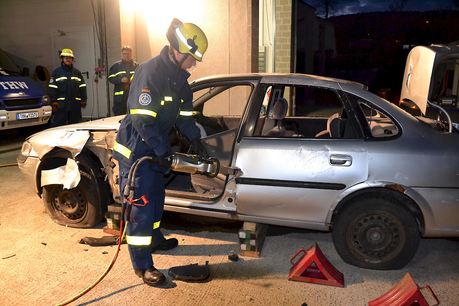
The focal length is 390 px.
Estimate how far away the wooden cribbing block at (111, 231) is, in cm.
399.2
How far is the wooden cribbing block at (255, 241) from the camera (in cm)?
354.3
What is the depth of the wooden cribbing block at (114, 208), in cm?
391.8
